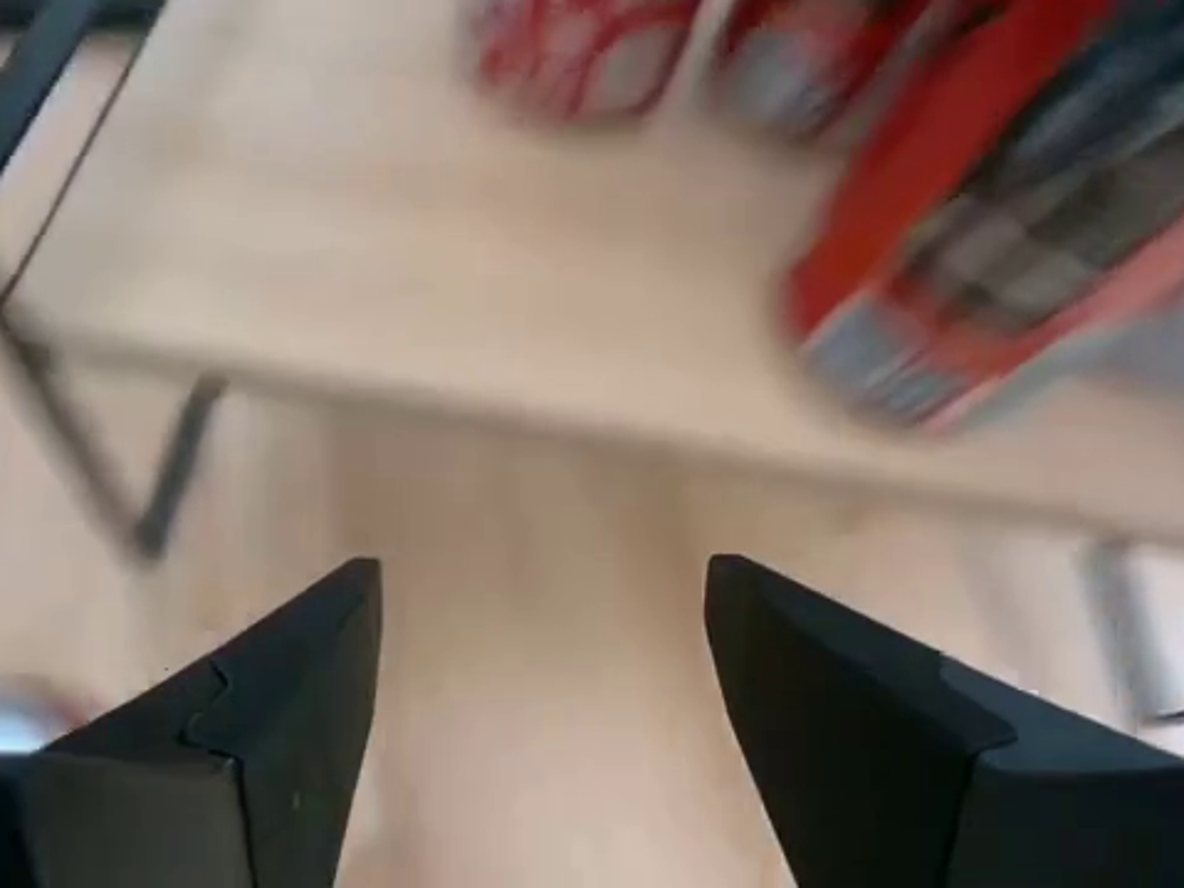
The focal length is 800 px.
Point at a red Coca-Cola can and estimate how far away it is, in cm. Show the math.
Location: (574, 55)
Endpoints: (473, 59), (678, 59)
Size in the image = 678 − 473 = 205 px
Actual size ≈ 5.7 cm
Distance from the camera = focal length × actual size ÷ size in the image = 800 × 5.7 ÷ 205 = 22.2 cm
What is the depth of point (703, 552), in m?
0.329
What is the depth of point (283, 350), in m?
0.179
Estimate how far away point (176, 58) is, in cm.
22.0
